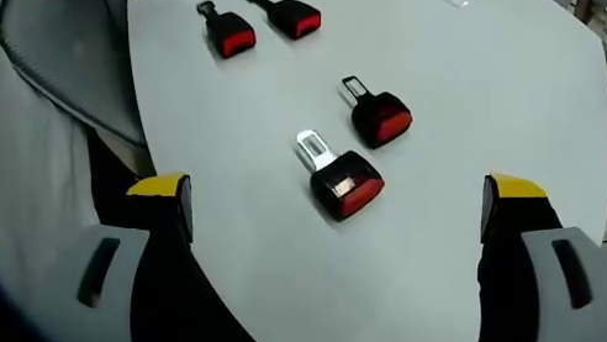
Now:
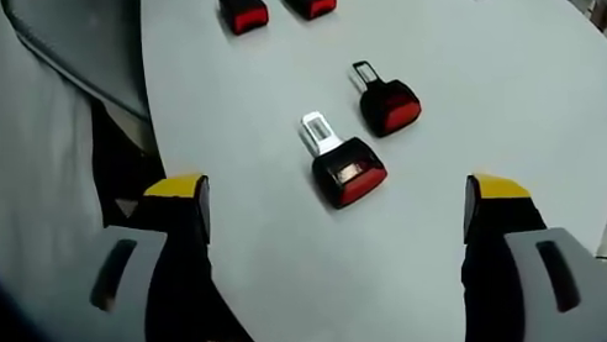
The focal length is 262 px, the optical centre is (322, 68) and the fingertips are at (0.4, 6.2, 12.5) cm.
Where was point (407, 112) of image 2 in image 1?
[399, 123]
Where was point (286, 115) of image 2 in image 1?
[280, 134]
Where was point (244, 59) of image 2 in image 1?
[234, 82]
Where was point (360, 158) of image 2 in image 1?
[357, 170]
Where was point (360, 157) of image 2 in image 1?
[357, 169]
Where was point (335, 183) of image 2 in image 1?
[334, 196]
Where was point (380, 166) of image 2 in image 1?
[377, 176]
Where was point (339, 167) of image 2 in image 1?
[337, 180]
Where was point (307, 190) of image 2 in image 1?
[307, 205]
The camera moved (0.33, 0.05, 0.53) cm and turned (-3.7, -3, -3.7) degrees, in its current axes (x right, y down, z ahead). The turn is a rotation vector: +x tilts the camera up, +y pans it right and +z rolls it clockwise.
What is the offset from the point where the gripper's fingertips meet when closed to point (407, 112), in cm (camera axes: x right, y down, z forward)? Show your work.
In image 1: (399, 123)
Lens distortion: small
With the camera's turn undone = (399, 123) rotated by (3.7, 3, 3.7) degrees = (410, 112)
Disparity in x = 410 - 407 = 3 px, too small to triangulate
Depth by eye ≈ 25.0 cm
Right of the camera ≈ 8.5 cm
Down from the camera ≈ 4.4 cm
From the fingertips = (right, down, depth) - fingertips = (8.5, 4.4, 25.0) - (0.4, 6.2, 12.5) = (8.1, -1.8, 12.5) cm
Between the fingers? no
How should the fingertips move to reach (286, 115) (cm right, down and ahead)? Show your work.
In image 1: (280, 134)
Lens distortion: small
With the camera's turn undone = (280, 134) rotated by (3.7, 3, 3.7) degrees = (291, 114)
Disparity in x = 291 - 286 = 5 px, too small to triangulate
Depth by eye ≈ 26.2 cm
Right of the camera = (x - centre x) * depth / focal length = (286 - 322) * 26.2 / 262 = -3.6 cm
Down from the camera = (y - centre y) * depth / focal length = (115 - 68) * 26.2 / 262 = 4.7 cm
From the fingertips = (right, down, depth) - fingertips = (-3.6, 4.7, 26.2) - (0.4, 6.2, 12.5) = (-4.0, -1.5, 13.7) cm
Between the fingers? no
